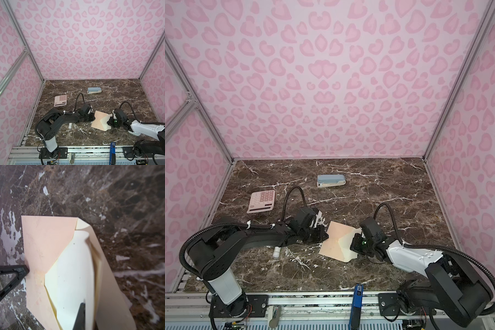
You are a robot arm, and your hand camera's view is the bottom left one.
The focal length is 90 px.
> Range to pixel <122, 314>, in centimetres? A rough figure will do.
8 cm, roughly.
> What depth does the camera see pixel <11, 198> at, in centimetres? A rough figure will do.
16 cm.
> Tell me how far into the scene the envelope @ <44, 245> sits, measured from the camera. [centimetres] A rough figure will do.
13 cm.
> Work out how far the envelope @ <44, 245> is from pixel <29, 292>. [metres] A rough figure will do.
It's about 0.10 m.
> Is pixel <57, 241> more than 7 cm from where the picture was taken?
Yes.
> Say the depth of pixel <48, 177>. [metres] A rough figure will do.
Pixel <48, 177> sits about 0.11 m away.
